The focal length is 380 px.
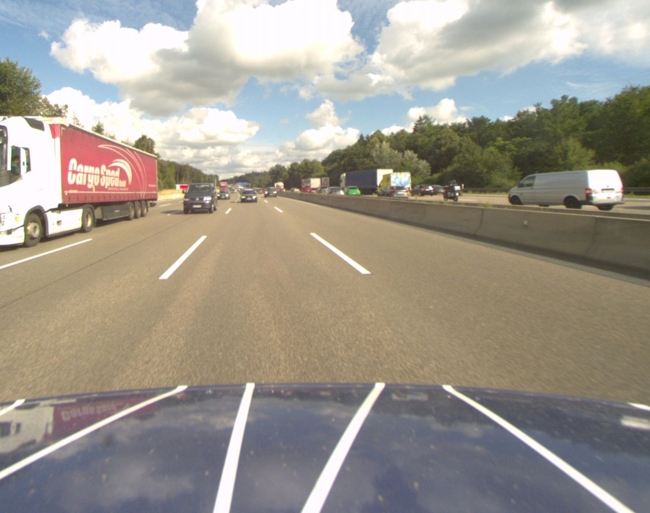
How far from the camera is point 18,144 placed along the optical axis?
28.8 feet

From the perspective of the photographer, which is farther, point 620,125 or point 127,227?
point 620,125

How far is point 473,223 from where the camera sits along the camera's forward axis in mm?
11991

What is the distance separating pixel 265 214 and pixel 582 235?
651 inches

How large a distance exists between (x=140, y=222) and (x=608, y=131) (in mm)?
68823

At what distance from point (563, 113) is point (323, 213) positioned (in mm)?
65595

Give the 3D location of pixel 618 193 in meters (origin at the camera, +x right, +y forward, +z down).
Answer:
(12.36, 19.29, -2.99)

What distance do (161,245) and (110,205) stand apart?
8282 mm

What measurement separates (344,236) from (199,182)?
50.3 feet

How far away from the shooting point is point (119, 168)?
16.5 meters

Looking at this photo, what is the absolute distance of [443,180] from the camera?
73214 millimetres

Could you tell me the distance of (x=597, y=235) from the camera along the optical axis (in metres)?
8.16

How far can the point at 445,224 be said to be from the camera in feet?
44.6

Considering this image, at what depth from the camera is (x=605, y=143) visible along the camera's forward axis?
232 feet

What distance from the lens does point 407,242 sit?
1170 cm

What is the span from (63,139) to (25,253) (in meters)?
4.38

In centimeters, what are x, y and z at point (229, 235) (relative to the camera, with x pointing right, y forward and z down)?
(-348, 1332, -76)

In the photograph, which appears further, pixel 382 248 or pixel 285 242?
pixel 285 242

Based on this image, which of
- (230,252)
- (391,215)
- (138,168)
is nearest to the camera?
(230,252)

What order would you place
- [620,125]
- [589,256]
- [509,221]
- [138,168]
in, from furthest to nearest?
[620,125]
[138,168]
[509,221]
[589,256]

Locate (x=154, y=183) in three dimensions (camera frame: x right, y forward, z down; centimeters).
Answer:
(-1110, 2281, -463)

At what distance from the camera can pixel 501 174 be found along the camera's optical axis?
60710mm

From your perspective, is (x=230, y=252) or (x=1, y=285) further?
(x=230, y=252)
